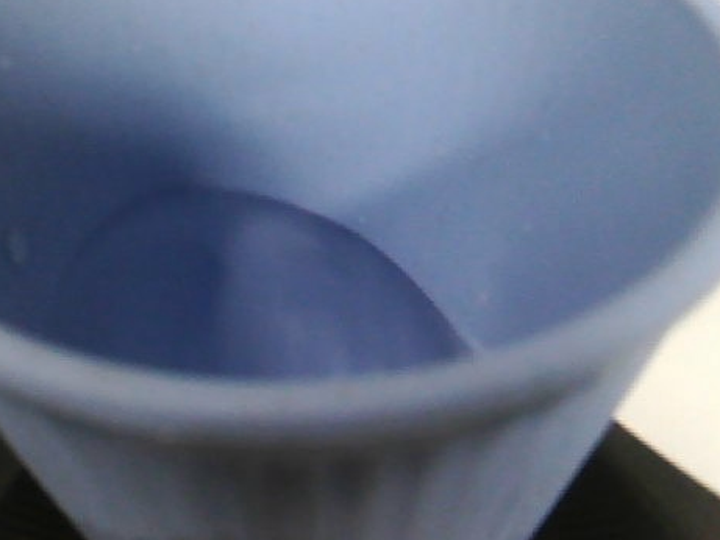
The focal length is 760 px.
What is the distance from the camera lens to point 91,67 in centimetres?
9.6

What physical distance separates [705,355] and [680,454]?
0.206ft

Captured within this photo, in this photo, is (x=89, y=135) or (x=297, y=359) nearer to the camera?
(x=89, y=135)

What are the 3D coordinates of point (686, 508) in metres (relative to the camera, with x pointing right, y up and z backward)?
(0.033, -0.024, -0.082)

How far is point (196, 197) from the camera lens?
122 millimetres

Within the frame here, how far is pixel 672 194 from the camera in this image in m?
0.07

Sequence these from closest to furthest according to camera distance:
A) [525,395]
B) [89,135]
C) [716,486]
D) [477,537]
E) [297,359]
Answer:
[525,395] → [477,537] → [89,135] → [297,359] → [716,486]

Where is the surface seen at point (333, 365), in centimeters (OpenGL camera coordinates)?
(-0.4, -1.6, -12.9)

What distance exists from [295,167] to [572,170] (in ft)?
0.16

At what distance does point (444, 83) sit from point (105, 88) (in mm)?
47

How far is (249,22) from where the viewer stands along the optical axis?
0.347ft

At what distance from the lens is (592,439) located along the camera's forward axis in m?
0.07

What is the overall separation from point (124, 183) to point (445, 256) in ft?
0.17

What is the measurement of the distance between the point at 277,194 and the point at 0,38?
0.05 meters

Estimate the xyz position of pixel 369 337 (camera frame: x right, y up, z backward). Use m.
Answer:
(0.002, -0.012, -0.132)

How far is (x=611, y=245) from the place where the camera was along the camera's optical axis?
3.41 inches

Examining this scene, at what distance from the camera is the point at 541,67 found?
0.10 metres

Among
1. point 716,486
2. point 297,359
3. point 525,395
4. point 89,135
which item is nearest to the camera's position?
point 525,395

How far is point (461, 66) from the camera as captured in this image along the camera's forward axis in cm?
10.5

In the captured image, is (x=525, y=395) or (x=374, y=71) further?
(x=374, y=71)

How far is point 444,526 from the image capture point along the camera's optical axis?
0.211 ft

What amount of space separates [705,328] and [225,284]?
32.4cm

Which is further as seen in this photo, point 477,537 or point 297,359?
point 297,359
